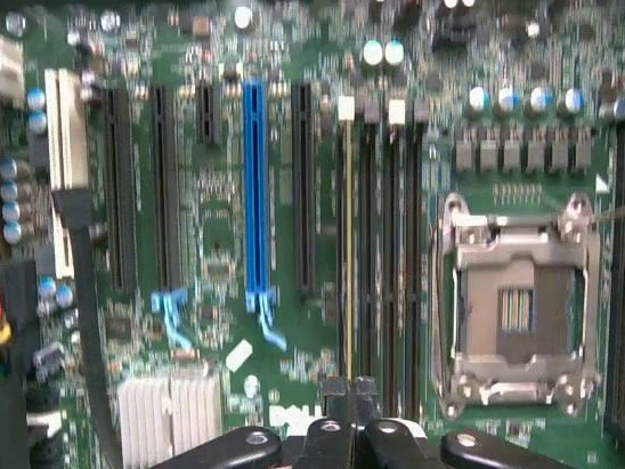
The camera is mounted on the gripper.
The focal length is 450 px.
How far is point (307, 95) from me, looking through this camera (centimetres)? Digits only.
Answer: 19.2
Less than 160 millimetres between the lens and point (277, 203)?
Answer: No
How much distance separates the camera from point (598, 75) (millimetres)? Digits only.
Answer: 197
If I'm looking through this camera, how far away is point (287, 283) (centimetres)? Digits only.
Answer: 20.5
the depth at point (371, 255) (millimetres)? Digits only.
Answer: 202
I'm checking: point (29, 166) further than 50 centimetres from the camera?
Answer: No
